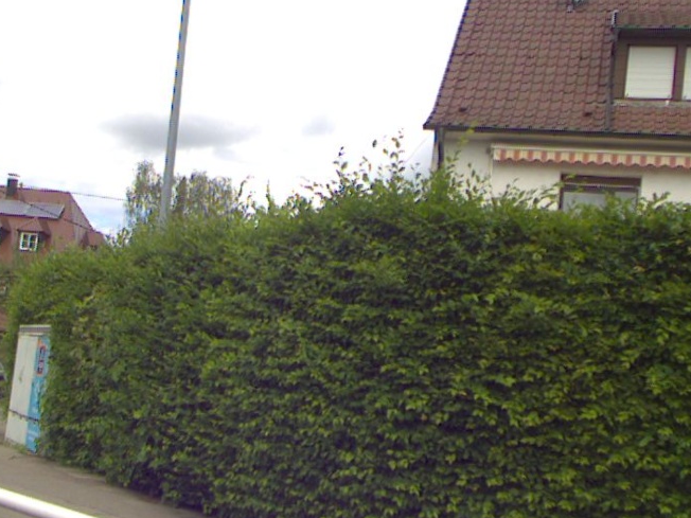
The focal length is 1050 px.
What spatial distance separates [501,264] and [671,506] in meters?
1.76

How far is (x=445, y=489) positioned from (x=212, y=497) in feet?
8.91

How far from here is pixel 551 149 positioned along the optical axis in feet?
63.7

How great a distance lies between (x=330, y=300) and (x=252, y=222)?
188 cm

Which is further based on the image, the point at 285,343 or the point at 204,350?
the point at 204,350

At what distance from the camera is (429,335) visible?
23.0 ft

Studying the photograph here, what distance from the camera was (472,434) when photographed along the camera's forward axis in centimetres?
684

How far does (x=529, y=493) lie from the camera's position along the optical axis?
6.67 metres

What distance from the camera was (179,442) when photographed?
886 cm

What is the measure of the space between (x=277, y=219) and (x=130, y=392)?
8.64 ft

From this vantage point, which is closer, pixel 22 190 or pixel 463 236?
pixel 463 236

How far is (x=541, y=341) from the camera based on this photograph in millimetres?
6769

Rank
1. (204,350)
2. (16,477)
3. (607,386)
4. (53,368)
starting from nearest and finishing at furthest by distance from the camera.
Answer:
(607,386), (204,350), (16,477), (53,368)

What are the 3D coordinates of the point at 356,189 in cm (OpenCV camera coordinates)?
(6, -48, 770)

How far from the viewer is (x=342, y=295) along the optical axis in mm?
7411

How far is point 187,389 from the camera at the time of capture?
8.95 meters

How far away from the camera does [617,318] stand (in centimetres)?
666

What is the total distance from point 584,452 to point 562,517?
0.41 metres

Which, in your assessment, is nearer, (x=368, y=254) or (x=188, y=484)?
(x=368, y=254)

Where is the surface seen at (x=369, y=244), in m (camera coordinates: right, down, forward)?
(0.15, -0.09, 7.42)

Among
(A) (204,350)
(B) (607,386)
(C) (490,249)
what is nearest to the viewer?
(B) (607,386)

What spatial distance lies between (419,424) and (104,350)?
14.7 ft

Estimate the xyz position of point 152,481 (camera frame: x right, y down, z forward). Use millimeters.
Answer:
(-1842, 2033, 9689)
